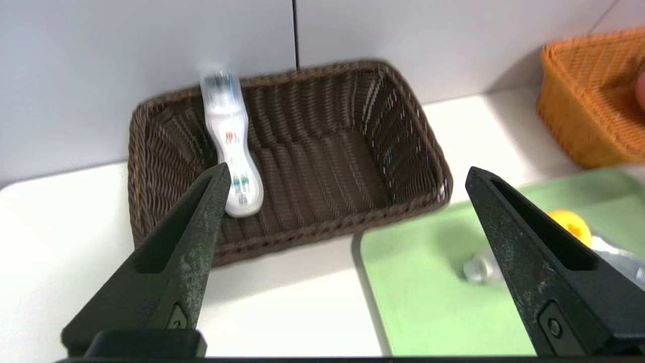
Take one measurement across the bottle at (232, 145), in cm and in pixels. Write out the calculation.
Physical size ≈ 15.4 cm
Edge pixels: (215, 71), (248, 216)
Size in pixels = √((248 − 215)² + (216 − 71)²) = 149 px
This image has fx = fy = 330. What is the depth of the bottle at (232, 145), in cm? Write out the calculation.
Distance from the camera = focal length × physical size / size in pixels = 330 × 15.4 / 149 = 34.1 cm
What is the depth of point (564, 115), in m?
0.42
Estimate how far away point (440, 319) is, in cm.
34.3
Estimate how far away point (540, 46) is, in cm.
43.7
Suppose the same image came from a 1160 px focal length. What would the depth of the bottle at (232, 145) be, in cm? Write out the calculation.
Distance from the camera = focal length × physical size / size in pixels = 1160 × 15.4 / 149 = 119.9 cm
